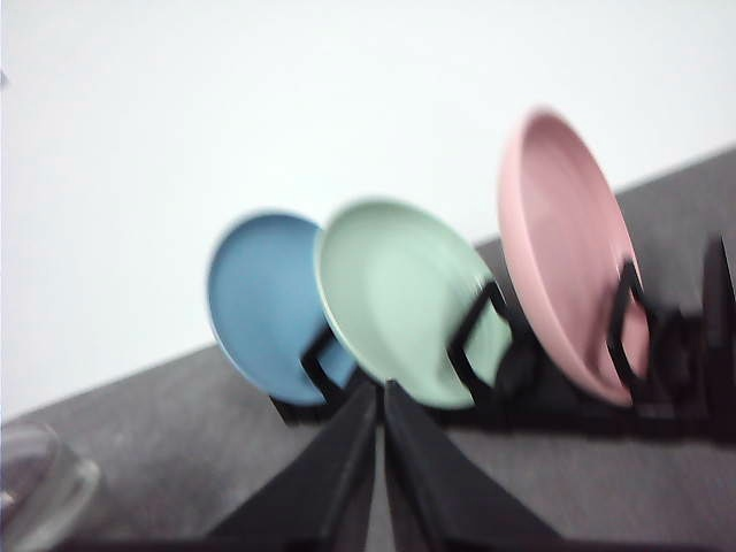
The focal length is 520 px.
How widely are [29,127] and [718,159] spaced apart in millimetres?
946

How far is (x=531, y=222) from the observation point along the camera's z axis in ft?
1.20

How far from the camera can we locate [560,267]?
1.251 ft

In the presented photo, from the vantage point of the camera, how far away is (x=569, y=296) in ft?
1.24

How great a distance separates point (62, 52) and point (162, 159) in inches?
7.37

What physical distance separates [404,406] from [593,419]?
0.29m

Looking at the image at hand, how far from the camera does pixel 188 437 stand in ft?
2.01

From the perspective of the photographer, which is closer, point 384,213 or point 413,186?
point 384,213

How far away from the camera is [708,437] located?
1.043 feet

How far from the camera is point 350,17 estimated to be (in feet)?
2.16

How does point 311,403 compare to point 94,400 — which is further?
point 94,400

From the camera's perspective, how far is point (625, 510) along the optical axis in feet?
1.00

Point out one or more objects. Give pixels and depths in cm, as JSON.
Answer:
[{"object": "pink dish", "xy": [564, 254], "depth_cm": 39.1}]

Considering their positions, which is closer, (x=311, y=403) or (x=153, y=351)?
(x=311, y=403)

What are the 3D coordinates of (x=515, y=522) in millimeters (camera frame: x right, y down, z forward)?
(19, 34, 71)

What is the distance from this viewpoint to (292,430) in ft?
1.74

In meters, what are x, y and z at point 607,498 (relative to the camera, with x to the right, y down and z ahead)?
(0.139, 0.136, 0.317)

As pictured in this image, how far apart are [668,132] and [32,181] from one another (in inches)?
35.61
